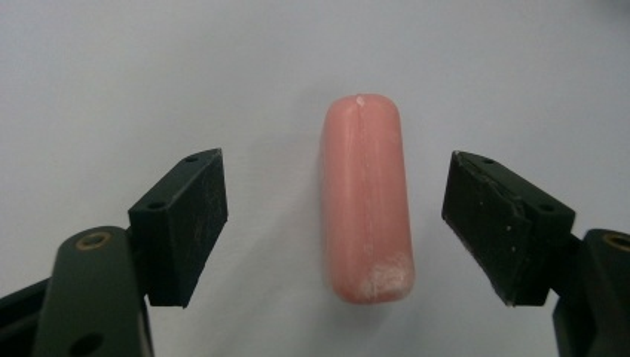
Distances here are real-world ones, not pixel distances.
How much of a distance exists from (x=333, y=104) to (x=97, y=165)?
130mm

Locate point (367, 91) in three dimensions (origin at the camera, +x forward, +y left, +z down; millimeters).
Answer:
(185, -30, -50)

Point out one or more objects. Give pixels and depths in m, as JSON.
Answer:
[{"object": "long pink rounded block", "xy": [364, 201], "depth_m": 0.115}]

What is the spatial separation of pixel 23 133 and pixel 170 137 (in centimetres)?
7.8

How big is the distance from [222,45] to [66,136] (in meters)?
0.098

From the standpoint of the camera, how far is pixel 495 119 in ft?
0.605

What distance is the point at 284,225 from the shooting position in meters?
0.165

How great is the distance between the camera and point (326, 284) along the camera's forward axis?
0.158 m

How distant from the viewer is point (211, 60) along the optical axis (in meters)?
0.186

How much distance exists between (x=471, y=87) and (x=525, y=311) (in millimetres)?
124

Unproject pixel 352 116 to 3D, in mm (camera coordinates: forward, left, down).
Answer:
(123, -14, -24)

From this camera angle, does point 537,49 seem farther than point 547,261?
Yes

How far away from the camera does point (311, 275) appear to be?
0.159 metres

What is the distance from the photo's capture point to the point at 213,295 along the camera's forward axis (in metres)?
0.155

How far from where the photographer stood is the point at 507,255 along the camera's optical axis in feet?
0.256

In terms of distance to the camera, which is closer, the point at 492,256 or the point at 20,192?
the point at 492,256

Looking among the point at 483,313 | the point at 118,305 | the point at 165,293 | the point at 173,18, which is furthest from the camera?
the point at 173,18

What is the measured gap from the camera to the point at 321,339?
15.2 cm
